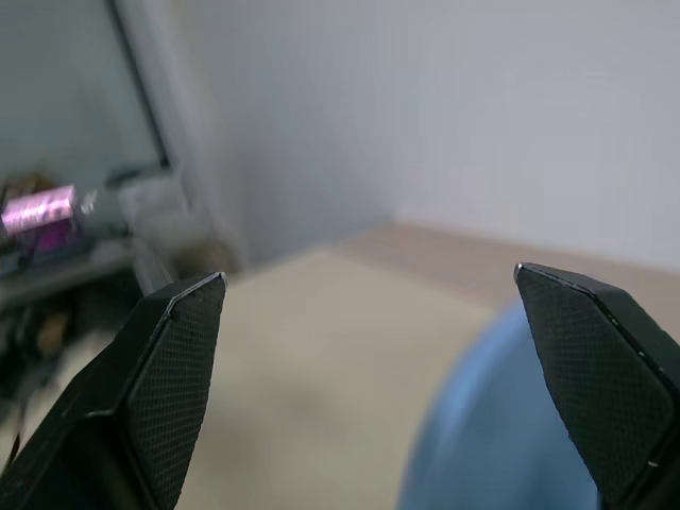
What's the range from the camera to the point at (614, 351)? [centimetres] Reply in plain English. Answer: Depth: 6.7 centimetres.
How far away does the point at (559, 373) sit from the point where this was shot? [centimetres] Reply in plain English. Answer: 8.3 centimetres from the camera.
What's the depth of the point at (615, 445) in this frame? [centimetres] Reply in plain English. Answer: I'd say 6.7 centimetres.
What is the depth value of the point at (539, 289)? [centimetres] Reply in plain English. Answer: Roughly 9.2 centimetres.
